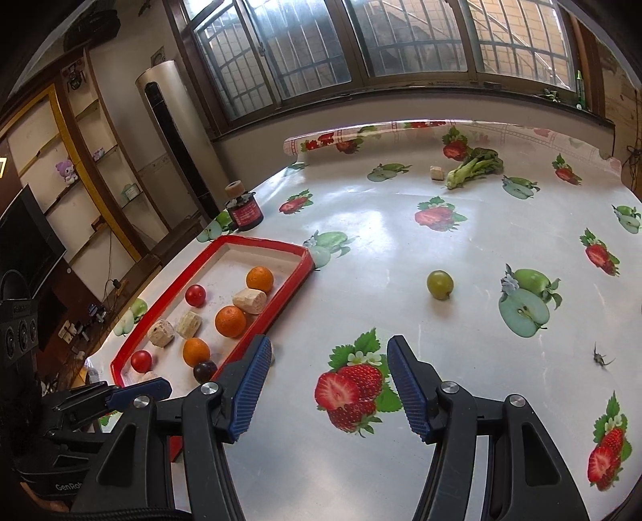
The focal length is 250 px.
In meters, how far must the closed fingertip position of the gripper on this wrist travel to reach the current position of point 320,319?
0.12

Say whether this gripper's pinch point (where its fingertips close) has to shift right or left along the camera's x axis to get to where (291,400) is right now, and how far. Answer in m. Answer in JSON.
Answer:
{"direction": "left", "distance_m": 0.033}

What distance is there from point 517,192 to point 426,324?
0.31 m

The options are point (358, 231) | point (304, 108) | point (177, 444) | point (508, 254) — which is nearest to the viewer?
point (177, 444)

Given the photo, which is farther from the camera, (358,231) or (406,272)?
(358,231)

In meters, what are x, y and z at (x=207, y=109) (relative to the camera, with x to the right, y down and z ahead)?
(-1.019, -1.408, 1.553)

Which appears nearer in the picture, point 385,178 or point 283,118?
point 385,178

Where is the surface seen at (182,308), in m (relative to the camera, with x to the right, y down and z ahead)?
(-0.226, 0.051, 0.335)

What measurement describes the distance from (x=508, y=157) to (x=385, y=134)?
11.32 inches

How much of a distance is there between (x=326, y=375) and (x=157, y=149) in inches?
93.90

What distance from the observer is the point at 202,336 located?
0.28 metres

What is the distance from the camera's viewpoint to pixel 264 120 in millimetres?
1459

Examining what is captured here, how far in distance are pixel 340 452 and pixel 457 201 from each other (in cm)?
35.9

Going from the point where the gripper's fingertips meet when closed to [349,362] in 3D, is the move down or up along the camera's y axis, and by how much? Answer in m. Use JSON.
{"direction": "down", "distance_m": 0.041}

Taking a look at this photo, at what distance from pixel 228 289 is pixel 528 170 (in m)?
0.59

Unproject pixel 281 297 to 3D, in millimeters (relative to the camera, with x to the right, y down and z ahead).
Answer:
(-50, 23, 260)

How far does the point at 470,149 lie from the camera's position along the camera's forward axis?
41.7 centimetres

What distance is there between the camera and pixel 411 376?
84mm

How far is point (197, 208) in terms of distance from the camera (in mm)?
1906

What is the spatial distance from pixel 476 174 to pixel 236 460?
0.52 m

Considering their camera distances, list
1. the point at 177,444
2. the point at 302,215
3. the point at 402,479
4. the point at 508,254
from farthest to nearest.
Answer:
the point at 302,215
the point at 508,254
the point at 177,444
the point at 402,479

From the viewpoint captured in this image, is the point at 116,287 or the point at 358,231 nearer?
the point at 358,231

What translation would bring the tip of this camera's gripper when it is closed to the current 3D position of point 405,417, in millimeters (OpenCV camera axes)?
(59, 73, 31)

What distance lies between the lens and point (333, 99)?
112.9 centimetres

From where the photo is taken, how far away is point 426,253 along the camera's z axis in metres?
0.27

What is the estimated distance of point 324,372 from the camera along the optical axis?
0.686 ft

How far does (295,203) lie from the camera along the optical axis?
471 mm
